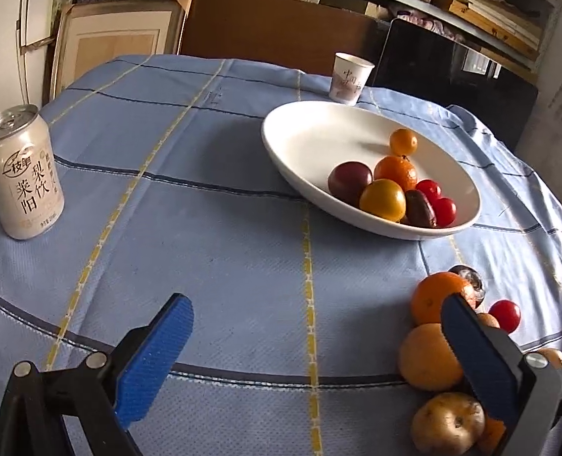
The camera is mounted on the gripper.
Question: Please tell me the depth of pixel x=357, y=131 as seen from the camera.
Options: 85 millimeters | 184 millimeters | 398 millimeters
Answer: 398 millimeters

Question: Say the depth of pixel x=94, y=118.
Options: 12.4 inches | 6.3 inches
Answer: 12.4 inches

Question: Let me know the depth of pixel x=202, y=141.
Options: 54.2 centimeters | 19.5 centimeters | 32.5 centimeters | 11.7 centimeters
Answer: 32.5 centimeters

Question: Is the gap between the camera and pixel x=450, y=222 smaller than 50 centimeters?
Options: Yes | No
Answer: Yes

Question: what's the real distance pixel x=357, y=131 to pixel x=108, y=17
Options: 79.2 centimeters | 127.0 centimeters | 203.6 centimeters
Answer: 127.0 centimeters

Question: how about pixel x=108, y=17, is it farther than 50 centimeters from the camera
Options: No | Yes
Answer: Yes

